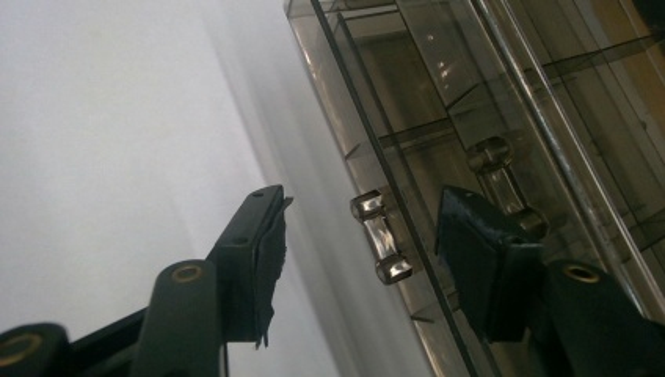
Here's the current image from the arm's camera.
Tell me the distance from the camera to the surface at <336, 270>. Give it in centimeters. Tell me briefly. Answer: 17.3 centimetres or so.
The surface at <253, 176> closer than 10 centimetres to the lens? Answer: no
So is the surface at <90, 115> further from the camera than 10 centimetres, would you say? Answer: yes
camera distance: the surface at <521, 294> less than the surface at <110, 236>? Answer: yes
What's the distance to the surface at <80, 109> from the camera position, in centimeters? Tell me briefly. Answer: Its depth is about 15.9 centimetres.
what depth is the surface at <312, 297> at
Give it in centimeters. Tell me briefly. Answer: That's 16.7 centimetres.
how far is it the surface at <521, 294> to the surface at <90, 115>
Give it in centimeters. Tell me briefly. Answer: Just about 18.6 centimetres.
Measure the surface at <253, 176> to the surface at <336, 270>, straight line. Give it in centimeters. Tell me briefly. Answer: 6.4 centimetres or so.
